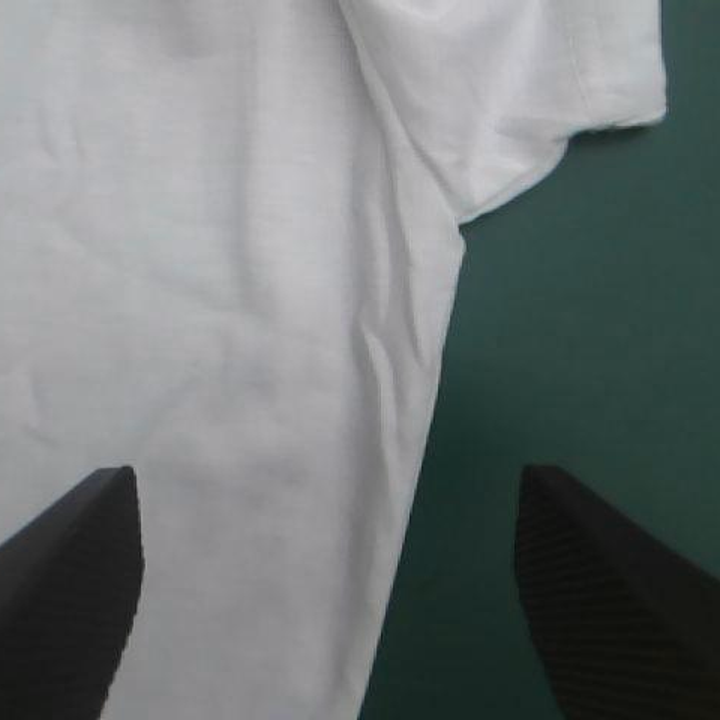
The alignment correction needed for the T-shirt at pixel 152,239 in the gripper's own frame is 4.8 cm left and 2.2 cm up.
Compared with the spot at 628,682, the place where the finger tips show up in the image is higher.
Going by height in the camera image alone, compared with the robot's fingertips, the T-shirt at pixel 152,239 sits higher.
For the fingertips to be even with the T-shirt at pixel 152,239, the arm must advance 10.1 cm.
